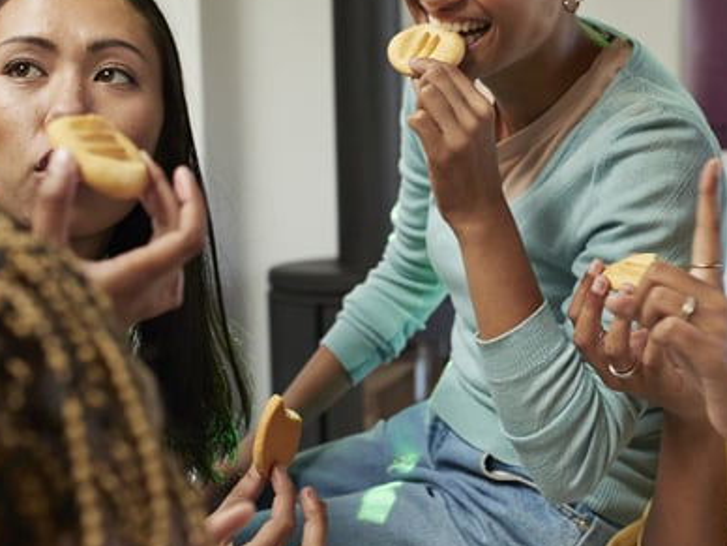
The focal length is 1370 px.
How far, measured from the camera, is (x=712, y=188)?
3.61ft

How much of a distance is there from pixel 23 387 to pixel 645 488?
2.90 feet

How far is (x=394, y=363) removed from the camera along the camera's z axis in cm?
328

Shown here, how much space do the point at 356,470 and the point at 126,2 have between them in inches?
22.7

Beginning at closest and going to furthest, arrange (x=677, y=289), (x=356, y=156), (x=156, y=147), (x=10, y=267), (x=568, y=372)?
1. (x=10, y=267)
2. (x=677, y=289)
3. (x=568, y=372)
4. (x=156, y=147)
5. (x=356, y=156)

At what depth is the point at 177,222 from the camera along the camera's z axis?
39.2 inches

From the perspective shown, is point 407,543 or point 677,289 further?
point 407,543

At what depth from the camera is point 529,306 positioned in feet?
4.13

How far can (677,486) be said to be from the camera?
1.20 m

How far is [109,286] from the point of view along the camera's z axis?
91 cm

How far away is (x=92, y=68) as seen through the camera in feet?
4.54

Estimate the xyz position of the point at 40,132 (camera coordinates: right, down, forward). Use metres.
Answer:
(-0.32, -0.14, 1.35)

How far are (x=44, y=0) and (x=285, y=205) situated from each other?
203 centimetres

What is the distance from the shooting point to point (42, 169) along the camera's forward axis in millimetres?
1355

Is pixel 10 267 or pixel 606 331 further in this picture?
pixel 606 331

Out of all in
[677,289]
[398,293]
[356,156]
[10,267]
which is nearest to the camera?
[10,267]

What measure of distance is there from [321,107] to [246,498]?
7.35 ft

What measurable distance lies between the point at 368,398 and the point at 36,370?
264 centimetres

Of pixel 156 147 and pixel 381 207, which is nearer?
pixel 156 147

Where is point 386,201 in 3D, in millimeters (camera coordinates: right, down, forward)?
(54, -166, 3177)

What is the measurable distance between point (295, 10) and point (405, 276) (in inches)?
66.8

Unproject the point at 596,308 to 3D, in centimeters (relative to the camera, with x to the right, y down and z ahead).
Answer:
(19, 3, 113)

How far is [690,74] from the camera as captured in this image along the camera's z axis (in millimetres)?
3537
